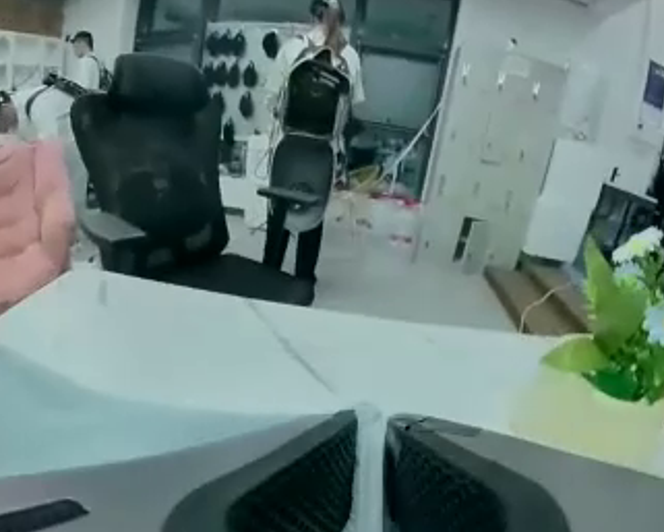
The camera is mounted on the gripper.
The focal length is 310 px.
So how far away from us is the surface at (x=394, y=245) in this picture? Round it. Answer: Looks like 9 ft.
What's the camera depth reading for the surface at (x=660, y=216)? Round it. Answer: The depth is 7 ft.
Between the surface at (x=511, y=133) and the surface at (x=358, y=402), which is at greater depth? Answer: The surface at (x=511, y=133) is farther.
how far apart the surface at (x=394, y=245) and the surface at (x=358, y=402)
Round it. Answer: About 8 ft apart.
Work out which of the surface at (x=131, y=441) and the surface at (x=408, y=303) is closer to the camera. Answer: The surface at (x=131, y=441) sits closer.
